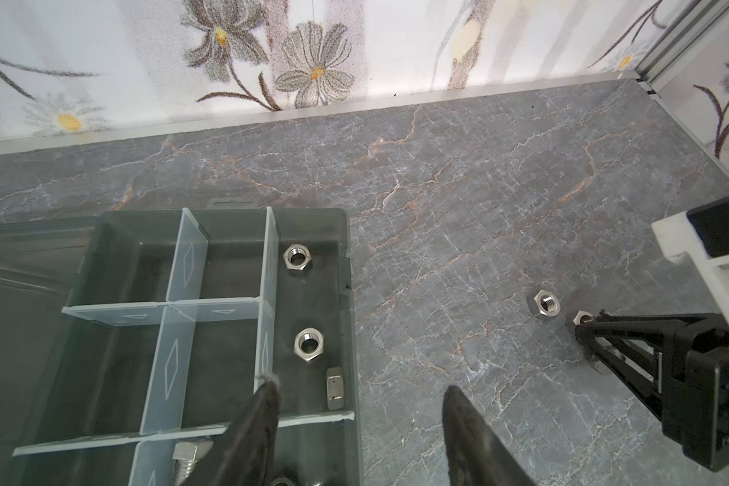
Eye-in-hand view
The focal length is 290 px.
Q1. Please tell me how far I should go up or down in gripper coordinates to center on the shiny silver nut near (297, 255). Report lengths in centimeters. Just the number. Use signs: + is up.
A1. -5.5

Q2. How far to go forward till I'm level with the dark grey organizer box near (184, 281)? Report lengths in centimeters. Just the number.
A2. 11.8

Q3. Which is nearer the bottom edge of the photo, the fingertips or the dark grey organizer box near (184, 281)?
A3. the fingertips

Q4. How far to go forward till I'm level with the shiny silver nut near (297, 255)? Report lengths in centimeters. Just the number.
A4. 17.3

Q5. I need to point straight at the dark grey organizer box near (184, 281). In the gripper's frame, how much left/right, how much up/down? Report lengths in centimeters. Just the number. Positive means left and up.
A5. (13.1, -4.2)

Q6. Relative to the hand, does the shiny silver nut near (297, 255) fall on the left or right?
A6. left

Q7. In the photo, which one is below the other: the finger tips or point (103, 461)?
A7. point (103, 461)

